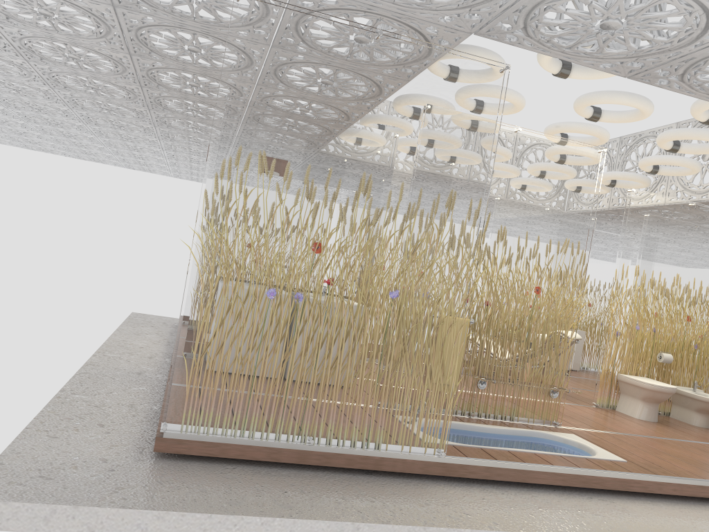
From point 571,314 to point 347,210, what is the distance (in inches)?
112

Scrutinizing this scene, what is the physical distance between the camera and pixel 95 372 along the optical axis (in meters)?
5.47

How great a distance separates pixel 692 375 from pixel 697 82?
14.8 feet

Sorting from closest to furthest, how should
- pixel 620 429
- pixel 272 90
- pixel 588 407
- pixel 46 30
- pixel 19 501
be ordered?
1. pixel 19 501
2. pixel 272 90
3. pixel 46 30
4. pixel 620 429
5. pixel 588 407

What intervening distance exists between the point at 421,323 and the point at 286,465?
4.04 feet

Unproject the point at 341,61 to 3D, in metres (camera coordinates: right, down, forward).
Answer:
(-0.08, -1.24, 3.74)

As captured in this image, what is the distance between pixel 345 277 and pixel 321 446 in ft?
3.48

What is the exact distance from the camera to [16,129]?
40.5 ft

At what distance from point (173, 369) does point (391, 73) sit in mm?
2220

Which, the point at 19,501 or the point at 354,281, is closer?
the point at 19,501

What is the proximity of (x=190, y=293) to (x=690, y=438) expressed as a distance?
5.33 metres

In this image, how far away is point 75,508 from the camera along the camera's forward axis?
2813 mm

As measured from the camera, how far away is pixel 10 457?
324 centimetres

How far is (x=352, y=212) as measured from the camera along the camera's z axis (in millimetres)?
3789

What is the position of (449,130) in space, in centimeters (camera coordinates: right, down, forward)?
(60, -87, 393)

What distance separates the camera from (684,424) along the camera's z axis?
23.0 feet

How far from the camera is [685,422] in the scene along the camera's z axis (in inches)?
283

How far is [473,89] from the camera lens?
3962 millimetres

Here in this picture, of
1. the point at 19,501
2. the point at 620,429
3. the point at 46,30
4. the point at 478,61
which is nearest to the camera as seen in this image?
the point at 19,501

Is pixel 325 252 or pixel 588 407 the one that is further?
pixel 588 407

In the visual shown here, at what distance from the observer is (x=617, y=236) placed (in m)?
11.5

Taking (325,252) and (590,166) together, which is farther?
(590,166)

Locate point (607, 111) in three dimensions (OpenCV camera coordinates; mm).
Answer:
(2521, -1542, 6117)
